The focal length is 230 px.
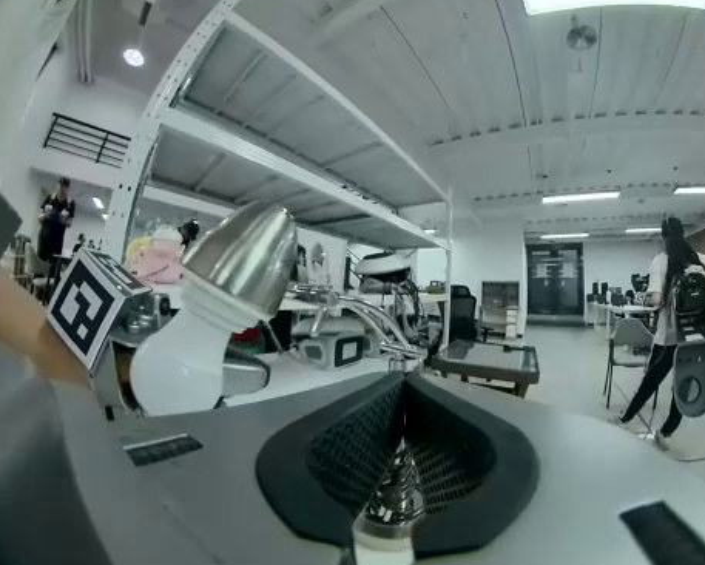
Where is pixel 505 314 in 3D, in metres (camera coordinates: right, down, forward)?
(3.183, 0.757, 4.246)

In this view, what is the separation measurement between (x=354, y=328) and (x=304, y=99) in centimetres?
115.3

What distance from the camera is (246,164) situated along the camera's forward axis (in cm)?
73.2

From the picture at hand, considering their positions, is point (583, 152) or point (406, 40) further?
point (583, 152)

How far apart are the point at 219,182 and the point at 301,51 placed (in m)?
1.420

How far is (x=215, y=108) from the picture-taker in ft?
3.113

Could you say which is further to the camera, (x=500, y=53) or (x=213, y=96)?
(x=500, y=53)

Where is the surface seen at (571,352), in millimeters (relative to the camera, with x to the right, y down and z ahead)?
(3448, 1291, 2699)

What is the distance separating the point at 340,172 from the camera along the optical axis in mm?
1570

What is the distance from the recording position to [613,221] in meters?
2.973

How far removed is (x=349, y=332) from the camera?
4.084 ft

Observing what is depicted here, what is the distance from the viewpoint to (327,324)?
3.945 ft

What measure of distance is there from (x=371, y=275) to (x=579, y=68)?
81.82 inches

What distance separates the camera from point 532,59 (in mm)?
961

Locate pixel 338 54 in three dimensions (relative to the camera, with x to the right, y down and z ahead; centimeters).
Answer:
(-22.3, -185.2, 143.1)

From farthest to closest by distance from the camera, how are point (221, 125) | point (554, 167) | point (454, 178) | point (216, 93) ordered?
point (454, 178), point (554, 167), point (221, 125), point (216, 93)

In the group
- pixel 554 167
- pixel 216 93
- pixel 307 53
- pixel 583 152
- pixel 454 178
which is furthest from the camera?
pixel 454 178

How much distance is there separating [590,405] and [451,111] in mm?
3240

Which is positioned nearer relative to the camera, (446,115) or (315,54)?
(315,54)

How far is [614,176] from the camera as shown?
6.227ft

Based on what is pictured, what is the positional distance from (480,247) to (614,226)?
3271 millimetres

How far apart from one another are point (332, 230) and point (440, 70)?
1.667 metres

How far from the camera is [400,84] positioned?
65.29 inches
